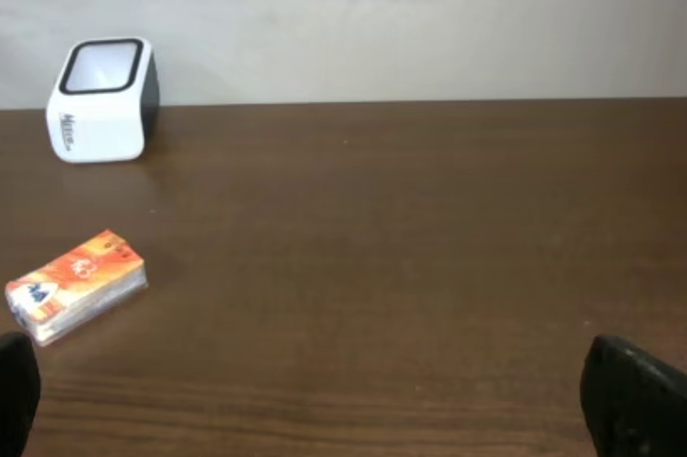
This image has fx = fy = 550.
For the scanner versus the orange box at (77, 283) in the camera frame, the vertical direction is up.
the depth move for the orange box at (77, 283) to reach the scanner, relative to the camera, is farther
